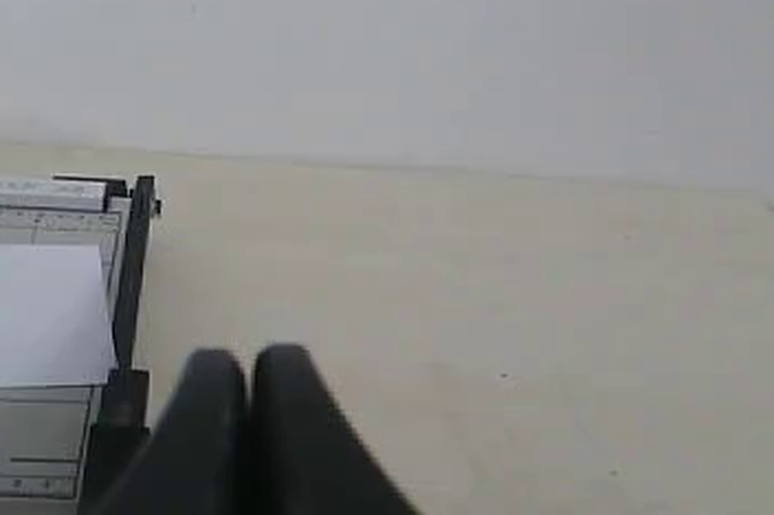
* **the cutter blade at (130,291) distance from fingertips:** 36.7 cm
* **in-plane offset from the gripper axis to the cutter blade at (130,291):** left 5.1 cm, then down 16.2 cm
